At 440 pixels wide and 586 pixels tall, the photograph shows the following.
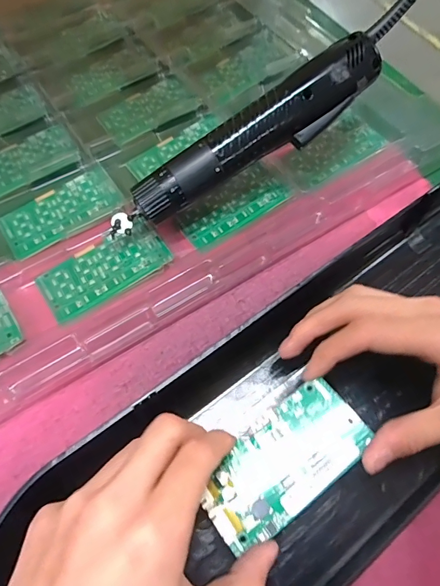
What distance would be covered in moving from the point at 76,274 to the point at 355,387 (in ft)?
0.700

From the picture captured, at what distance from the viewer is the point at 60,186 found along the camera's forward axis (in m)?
0.345

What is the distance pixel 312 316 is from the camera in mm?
248

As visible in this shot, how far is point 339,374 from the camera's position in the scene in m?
0.280

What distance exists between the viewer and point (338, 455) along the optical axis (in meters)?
0.224

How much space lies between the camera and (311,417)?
0.235 m

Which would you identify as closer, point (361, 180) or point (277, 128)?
point (277, 128)

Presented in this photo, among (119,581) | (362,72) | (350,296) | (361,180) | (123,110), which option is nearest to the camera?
(119,581)

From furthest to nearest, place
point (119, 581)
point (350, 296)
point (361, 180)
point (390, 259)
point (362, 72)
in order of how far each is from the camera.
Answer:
point (361, 180)
point (390, 259)
point (362, 72)
point (350, 296)
point (119, 581)

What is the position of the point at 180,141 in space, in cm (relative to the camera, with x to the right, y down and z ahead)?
(-3.5, -13.6, 37.2)

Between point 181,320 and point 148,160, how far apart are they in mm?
155

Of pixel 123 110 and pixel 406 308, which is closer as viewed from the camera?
pixel 406 308

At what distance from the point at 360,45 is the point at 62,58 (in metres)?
0.305

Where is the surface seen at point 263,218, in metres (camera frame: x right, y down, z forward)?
(0.035, -0.061, 0.335)

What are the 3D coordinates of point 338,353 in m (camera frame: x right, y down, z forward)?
(0.066, 0.034, 0.233)

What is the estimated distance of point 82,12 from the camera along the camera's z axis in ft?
1.492

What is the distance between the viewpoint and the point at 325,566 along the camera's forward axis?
0.235 metres

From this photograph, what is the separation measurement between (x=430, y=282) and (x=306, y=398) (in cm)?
14.8

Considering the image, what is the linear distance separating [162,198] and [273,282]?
0.102 meters

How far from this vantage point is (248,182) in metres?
0.346

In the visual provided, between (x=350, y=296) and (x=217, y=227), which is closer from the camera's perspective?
(x=350, y=296)

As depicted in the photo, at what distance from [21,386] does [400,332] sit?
0.228 meters

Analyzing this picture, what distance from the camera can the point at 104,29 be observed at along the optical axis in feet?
1.454
